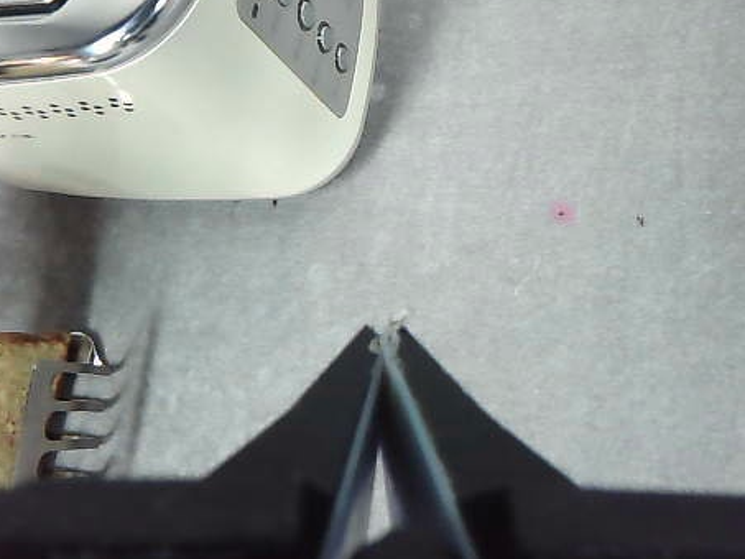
**Are my fingertips within 10 cm of the grey button at [326, 40]? (yes/no)**
no

**sideways + vertical offset from gripper axis to the toaster
(Unit: centimetres) Number only. Positive means right and up.**
[-9.6, +4.1]

**From the tips of the fingers, how far forward along the approach axis is the toaster, in centimetres? Number only.**
13.8

